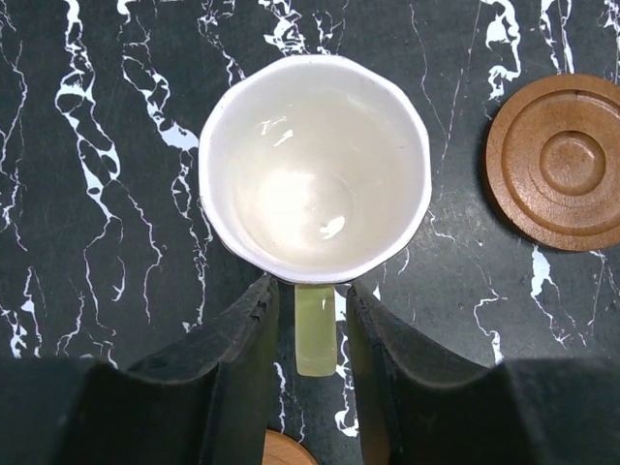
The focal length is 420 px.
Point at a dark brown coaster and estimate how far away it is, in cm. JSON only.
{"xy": [576, 154], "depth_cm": 25.7}
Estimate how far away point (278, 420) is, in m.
0.251
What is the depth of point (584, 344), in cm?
25.2
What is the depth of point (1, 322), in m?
0.259
